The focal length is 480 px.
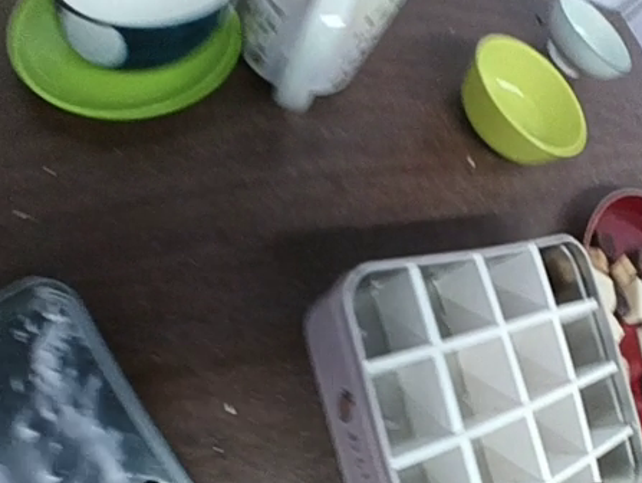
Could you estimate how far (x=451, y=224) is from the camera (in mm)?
326

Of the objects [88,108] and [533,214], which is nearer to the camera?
[88,108]

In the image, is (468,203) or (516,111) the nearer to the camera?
(468,203)

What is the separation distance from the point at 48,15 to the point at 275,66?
15.9 centimetres

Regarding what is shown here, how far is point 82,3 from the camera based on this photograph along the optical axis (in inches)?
9.96

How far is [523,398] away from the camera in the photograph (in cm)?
23.2

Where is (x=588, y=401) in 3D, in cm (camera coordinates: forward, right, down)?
(26.6, 17.1, 10.3)

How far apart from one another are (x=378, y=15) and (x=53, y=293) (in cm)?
23.1

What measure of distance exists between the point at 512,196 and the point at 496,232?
0.042 metres

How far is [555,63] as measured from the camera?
0.476 metres

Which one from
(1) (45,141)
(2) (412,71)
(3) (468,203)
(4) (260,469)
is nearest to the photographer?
(4) (260,469)

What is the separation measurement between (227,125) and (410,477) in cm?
23.2

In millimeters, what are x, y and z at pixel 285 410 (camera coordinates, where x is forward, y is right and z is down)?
(240, -20, 87)

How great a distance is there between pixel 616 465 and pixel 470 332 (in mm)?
145

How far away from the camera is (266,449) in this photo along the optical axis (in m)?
0.228

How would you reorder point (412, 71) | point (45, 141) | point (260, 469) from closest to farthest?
1. point (260, 469)
2. point (45, 141)
3. point (412, 71)

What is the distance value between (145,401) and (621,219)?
428 mm

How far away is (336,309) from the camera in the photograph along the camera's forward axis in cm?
22.1

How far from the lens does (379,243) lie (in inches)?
11.79

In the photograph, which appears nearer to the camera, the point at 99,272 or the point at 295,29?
the point at 99,272

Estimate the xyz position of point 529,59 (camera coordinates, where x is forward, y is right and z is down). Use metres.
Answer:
(0.371, 0.176, -0.160)

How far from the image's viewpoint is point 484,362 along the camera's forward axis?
0.248 metres

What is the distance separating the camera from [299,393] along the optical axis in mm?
246
